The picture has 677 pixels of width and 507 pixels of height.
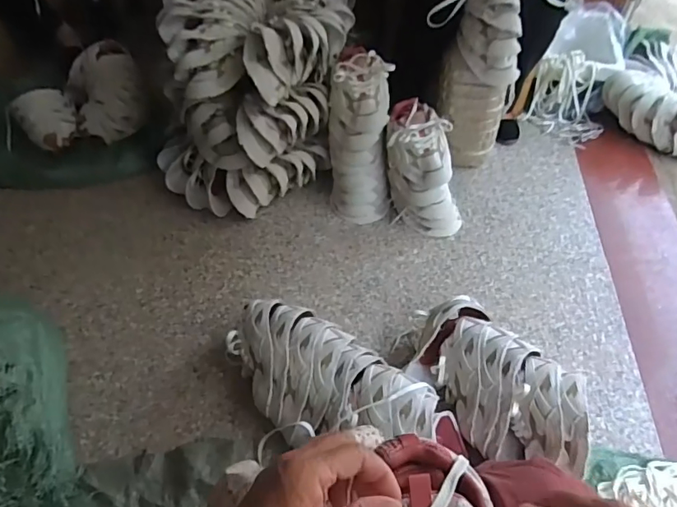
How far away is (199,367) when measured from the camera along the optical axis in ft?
3.151

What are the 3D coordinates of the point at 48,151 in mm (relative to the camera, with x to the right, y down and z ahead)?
(-808, -279, 1414)

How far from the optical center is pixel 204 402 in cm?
90.9

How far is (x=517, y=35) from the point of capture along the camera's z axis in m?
1.186

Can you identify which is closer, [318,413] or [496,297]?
[318,413]

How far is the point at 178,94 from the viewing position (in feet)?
4.103

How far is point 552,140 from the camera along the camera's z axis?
5.086ft

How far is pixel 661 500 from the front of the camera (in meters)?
0.719

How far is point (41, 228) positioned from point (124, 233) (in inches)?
8.12

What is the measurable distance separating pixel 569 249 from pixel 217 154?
897mm

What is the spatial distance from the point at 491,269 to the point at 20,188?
1238 millimetres

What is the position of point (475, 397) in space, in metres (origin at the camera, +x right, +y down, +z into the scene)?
(0.234, 0.248, 0.817)

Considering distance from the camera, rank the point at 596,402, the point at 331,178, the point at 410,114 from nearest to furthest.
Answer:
the point at 596,402
the point at 410,114
the point at 331,178

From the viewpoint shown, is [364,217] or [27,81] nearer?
[364,217]

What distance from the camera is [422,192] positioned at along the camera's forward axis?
118.4 centimetres

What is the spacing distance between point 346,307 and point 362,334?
0.076 m

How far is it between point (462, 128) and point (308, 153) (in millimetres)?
425

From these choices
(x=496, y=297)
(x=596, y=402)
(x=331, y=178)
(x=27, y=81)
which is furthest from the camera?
(x=27, y=81)

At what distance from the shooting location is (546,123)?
5.321 ft

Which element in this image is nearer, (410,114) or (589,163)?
(410,114)

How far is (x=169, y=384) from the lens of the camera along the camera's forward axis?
0.940 meters

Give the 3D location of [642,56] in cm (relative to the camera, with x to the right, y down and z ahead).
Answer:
(104.4, -67.3, 171.6)

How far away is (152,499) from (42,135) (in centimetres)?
108.1
